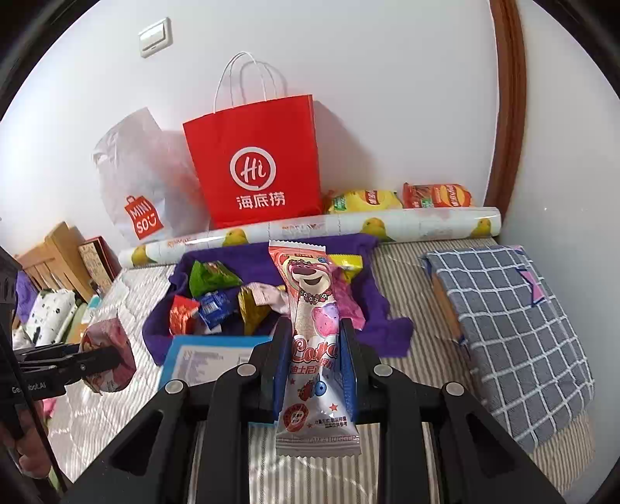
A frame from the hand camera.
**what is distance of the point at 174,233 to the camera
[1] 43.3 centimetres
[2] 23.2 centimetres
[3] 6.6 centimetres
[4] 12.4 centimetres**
[1]

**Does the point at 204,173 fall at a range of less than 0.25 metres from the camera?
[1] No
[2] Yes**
[1]

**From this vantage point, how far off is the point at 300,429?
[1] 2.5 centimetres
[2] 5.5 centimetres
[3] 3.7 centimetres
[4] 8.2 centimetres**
[4]

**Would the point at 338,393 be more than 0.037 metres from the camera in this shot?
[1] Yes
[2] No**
[1]

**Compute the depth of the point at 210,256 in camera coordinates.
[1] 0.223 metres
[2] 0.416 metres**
[2]

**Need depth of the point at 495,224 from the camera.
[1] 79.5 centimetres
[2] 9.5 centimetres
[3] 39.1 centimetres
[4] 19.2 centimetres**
[3]

